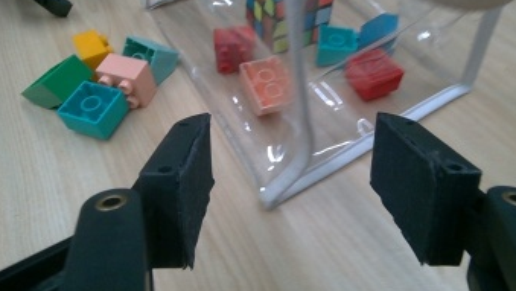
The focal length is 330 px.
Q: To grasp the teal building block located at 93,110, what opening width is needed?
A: It measures about 38mm.
